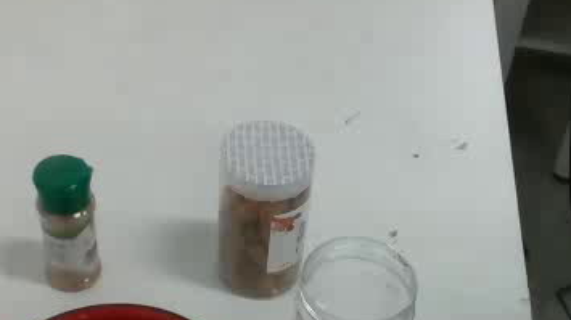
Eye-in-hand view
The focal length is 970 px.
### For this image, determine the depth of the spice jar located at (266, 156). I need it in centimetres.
Approx. 64.8 centimetres

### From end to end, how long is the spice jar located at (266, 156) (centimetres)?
Approx. 12.9 centimetres

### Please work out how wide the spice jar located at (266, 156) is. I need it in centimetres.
Approx. 5.8 centimetres

